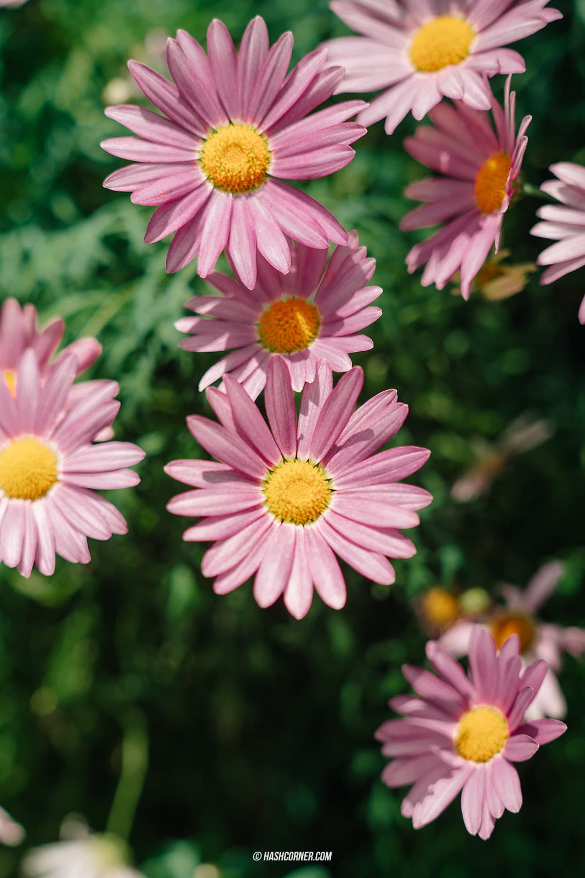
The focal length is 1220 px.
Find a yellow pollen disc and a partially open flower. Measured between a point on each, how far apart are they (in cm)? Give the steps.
Yellow pollen disc: pixel (235, 158), depth: about 28.4 cm
Partially open flower: pixel (466, 732), depth: about 28.8 cm
Offset in the image plane: about 14.6 cm
Depth offset = 28.8 - 28.4 = 0.4 cm
Total distance = sqrt(offset in the image plane^2 + depth offset^2) = sqrt(14.6^2 + 0.4^2) = 14.6 cm
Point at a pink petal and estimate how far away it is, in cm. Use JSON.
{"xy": [280, 406], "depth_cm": 27.3}
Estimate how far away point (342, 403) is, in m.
0.269
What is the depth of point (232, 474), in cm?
28.0
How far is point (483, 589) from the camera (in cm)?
36.1
